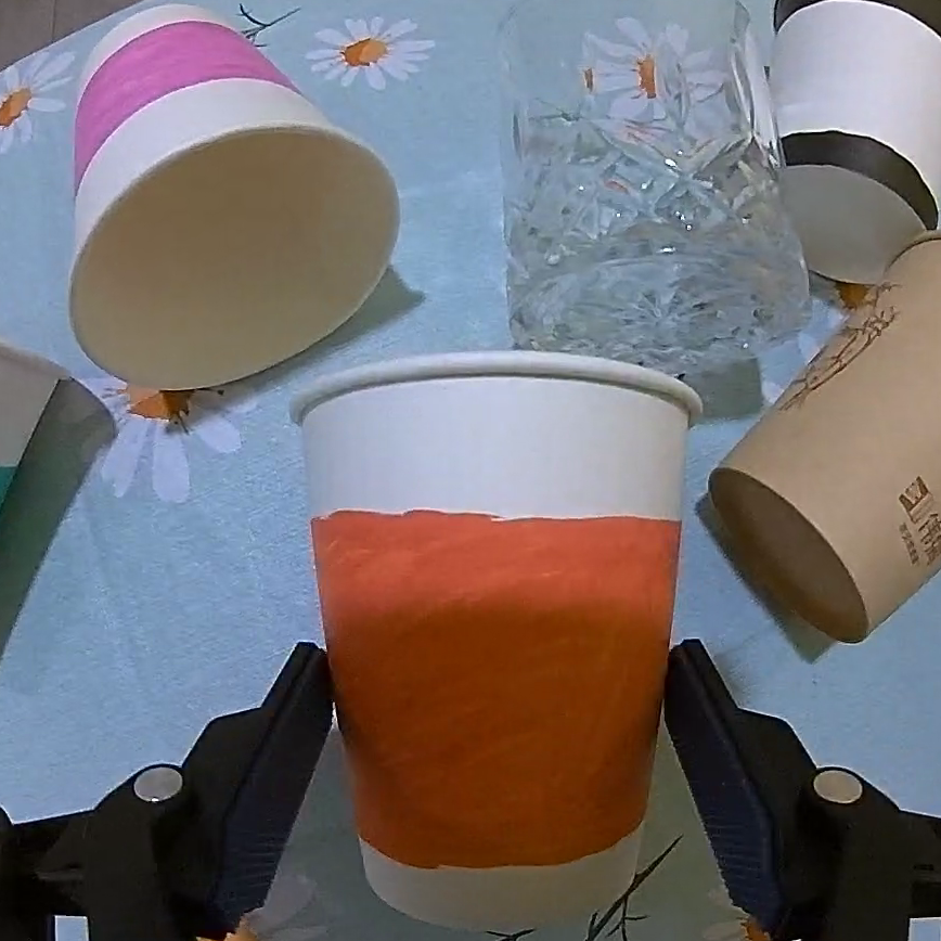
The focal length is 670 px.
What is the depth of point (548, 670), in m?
0.093
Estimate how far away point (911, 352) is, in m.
0.120
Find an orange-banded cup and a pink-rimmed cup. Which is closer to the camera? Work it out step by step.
Orange-banded cup: at (497, 503), depth ≈ 9.2 cm
Pink-rimmed cup: at (231, 224), depth ≈ 11.5 cm
Comparison: 9.2 < 11.5
Closer: orange-banded cup
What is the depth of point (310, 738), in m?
0.101
